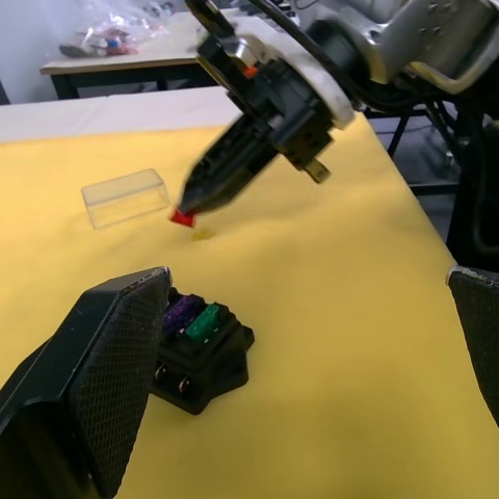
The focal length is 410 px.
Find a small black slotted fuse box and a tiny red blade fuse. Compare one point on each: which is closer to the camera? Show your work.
Small black slotted fuse box: pixel (205, 343), depth ≈ 16.2 cm
Tiny red blade fuse: pixel (184, 218), depth ≈ 25.8 cm
Compare the depths: 16.2 < 25.8
Closer to the camera: small black slotted fuse box
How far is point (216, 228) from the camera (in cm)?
27.6
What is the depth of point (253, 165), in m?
0.234
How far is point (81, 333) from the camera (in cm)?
6.6
